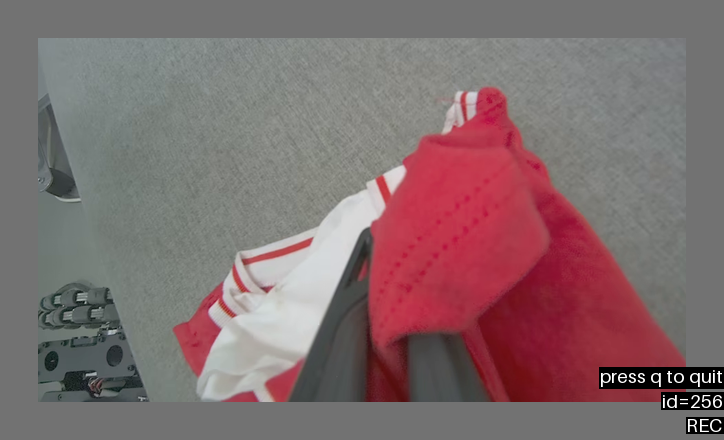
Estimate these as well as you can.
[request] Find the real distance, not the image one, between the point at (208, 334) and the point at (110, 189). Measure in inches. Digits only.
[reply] 5.6
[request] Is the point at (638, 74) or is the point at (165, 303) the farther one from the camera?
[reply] point at (165, 303)
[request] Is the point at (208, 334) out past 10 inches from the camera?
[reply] no
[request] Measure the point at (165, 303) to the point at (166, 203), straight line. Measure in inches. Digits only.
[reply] 2.4
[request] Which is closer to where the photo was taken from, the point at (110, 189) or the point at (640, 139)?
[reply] point at (640, 139)
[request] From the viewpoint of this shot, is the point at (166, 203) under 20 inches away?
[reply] yes
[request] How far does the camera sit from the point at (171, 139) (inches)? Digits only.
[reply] 8.7
